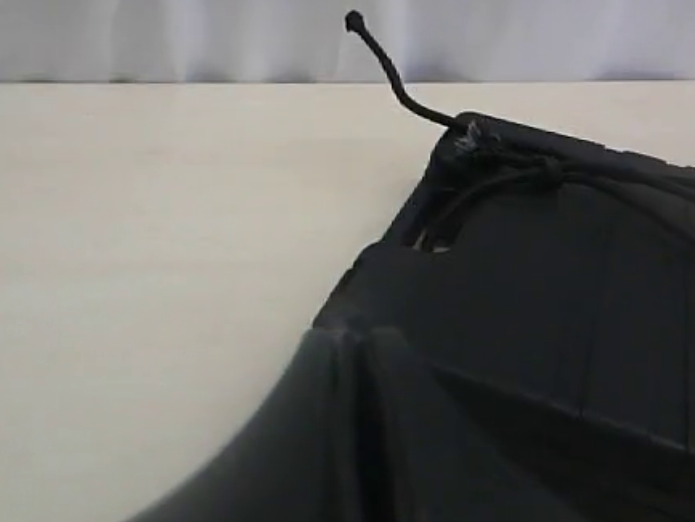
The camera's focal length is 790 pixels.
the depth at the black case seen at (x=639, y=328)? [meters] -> Around 0.345 meters.
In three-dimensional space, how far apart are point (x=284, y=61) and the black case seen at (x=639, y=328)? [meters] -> About 0.439 meters apart.
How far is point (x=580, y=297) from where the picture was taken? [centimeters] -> 35.9 centimeters or so.
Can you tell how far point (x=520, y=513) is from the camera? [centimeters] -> Close to 7.3 centimeters.
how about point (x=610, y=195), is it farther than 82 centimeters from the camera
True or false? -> false
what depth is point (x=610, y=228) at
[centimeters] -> Estimated at 40.9 centimeters.
